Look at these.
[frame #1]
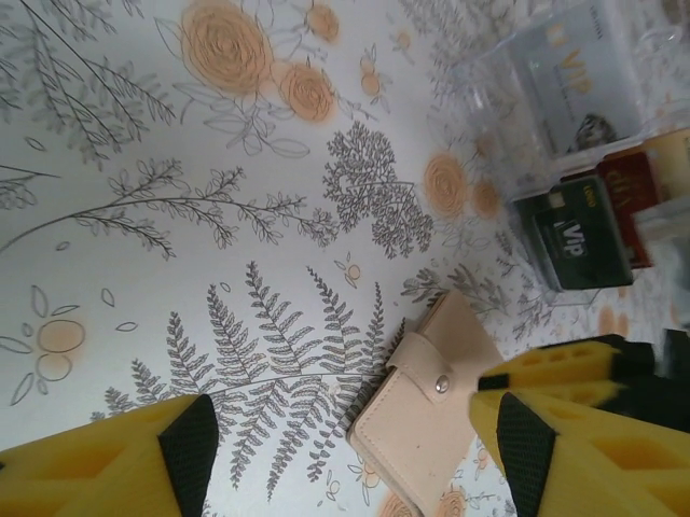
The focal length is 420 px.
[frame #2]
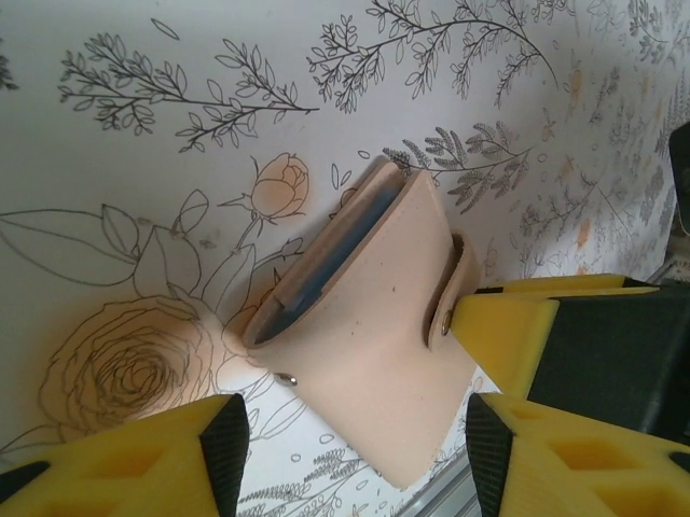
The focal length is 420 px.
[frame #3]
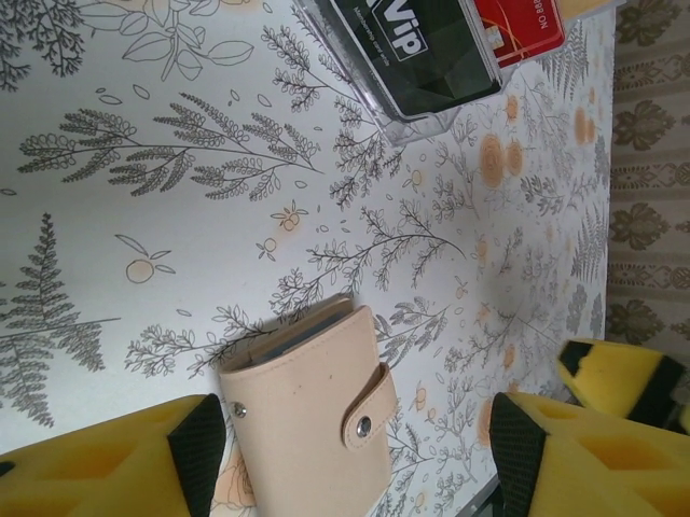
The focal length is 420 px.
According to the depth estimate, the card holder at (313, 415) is 18 centimeters from the camera.
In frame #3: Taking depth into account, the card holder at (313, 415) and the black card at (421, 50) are 16 centimeters apart.
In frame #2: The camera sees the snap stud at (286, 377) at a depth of 12 centimeters.
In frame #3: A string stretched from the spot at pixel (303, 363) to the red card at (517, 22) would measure 18 centimeters.
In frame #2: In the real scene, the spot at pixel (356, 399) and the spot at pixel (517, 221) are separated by 13 centimeters, point to point.
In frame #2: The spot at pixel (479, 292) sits 17 centimeters from the camera.
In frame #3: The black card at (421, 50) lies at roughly 18 centimeters from the camera.
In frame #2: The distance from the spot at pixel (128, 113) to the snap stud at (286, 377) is 8 centimeters.
